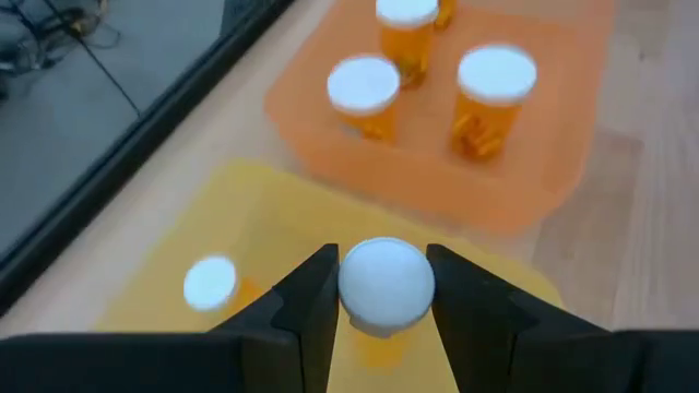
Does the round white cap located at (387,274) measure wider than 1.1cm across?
Yes.
